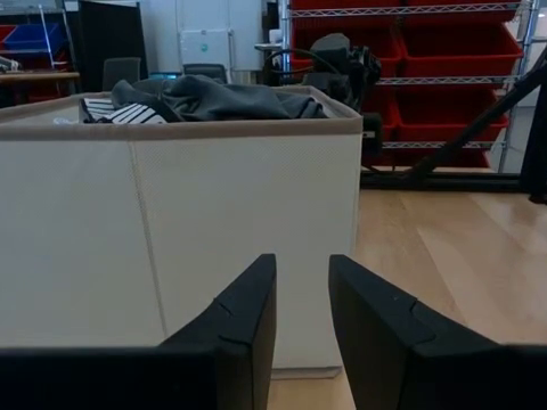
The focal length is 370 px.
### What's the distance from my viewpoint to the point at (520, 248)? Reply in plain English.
I'd estimate 0.49 m.

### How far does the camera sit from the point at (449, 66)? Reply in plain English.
Around 1.92 m.

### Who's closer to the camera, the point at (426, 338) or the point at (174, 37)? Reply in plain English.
The point at (426, 338) is closest.

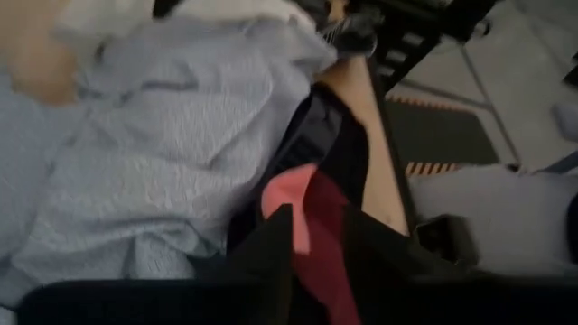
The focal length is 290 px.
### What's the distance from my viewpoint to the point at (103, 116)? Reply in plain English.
I'd estimate 0.19 m.

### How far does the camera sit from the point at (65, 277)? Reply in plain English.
Around 0.15 m.

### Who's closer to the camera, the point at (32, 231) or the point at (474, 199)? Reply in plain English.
The point at (32, 231) is closest.

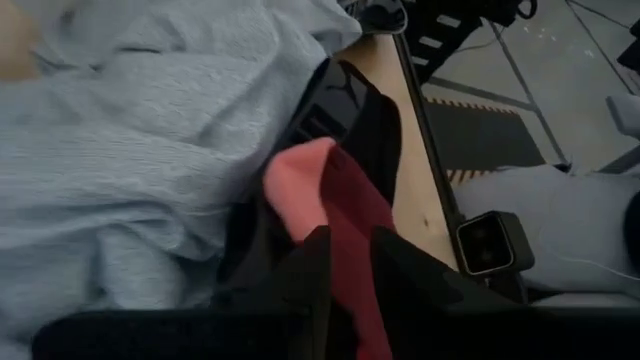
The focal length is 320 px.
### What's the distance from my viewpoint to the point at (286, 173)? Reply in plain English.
I'd estimate 0.13 m.

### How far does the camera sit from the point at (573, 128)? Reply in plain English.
Around 2.28 m.

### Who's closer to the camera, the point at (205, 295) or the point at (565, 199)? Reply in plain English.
The point at (205, 295) is closest.

